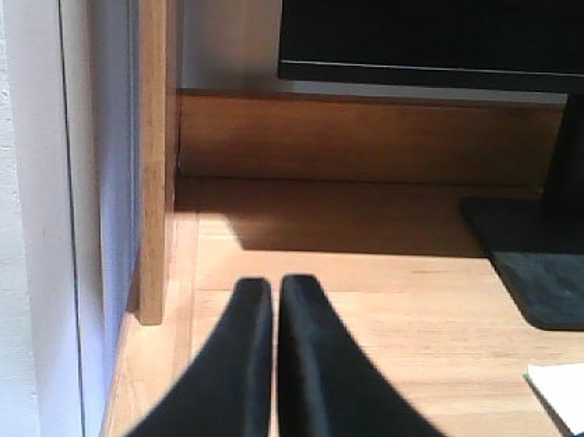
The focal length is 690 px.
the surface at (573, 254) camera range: 554mm.
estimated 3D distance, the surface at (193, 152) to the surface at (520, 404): 351mm.
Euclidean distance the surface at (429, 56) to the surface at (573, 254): 214mm.
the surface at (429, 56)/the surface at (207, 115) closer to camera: The surface at (429, 56).
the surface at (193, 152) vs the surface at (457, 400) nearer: The surface at (457, 400).
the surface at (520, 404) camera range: 422mm.
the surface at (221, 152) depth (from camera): 635mm.
